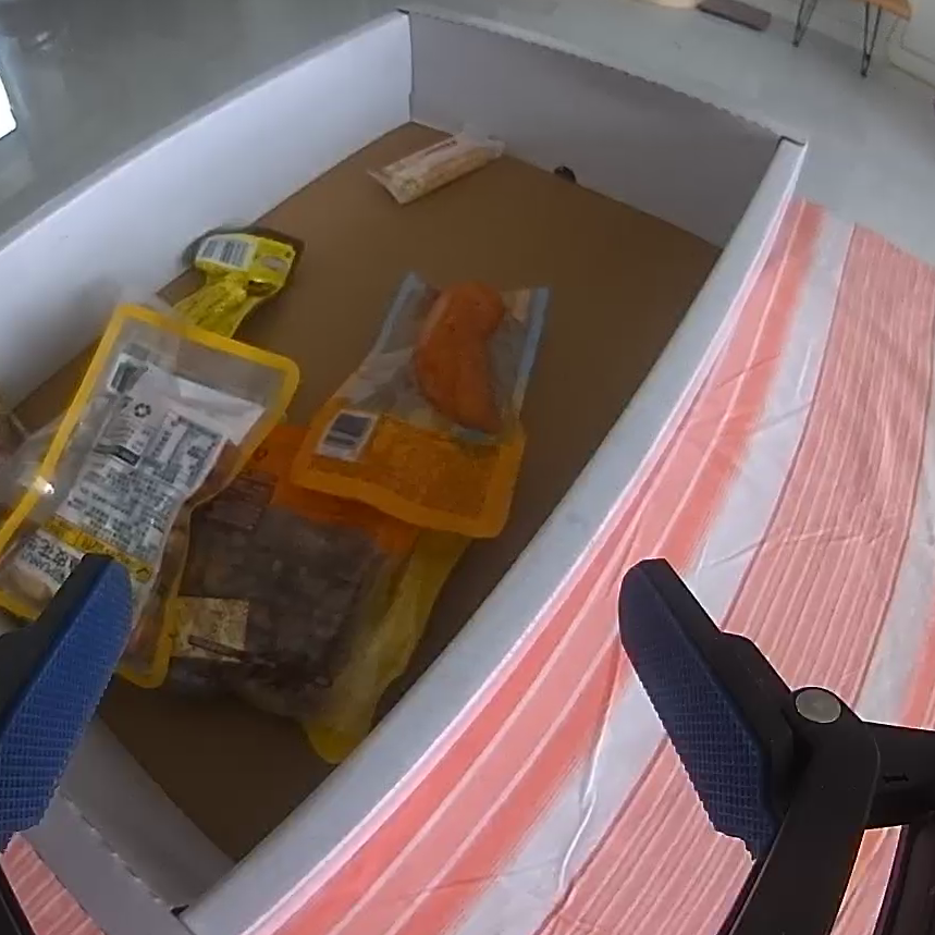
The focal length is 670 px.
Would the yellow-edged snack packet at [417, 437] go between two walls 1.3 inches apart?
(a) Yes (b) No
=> b
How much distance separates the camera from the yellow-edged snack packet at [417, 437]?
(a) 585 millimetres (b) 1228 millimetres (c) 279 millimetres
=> c
